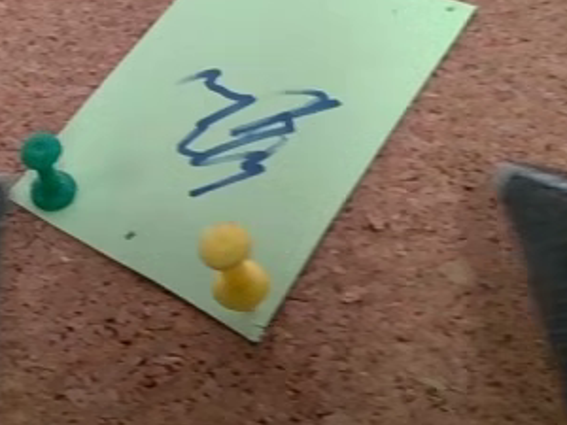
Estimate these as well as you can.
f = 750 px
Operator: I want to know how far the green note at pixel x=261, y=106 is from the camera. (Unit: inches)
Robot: 5.2
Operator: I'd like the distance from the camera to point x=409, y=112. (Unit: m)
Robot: 0.130
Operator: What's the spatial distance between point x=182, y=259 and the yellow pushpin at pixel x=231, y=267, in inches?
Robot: 0.5
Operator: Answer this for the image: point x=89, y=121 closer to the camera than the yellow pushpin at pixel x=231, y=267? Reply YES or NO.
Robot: NO
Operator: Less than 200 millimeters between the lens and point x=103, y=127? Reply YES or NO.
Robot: YES
